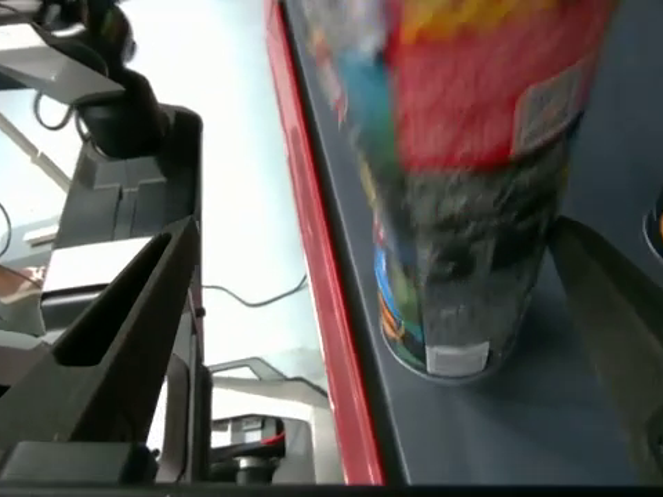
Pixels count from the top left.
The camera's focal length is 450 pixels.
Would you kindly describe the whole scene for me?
A colourful cylindrical container stands on a dark grey surface with a red edge, between two dark gripper fingers. To the left, beyond the edge, there is a pale floor with black and white robotic equipment and some cables. Part of another round item is just visible at the right side.
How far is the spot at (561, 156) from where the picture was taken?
106 millimeters
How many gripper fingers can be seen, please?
Two fingers
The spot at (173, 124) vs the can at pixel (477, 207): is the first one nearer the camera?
no
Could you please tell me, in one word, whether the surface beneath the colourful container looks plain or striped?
Plain
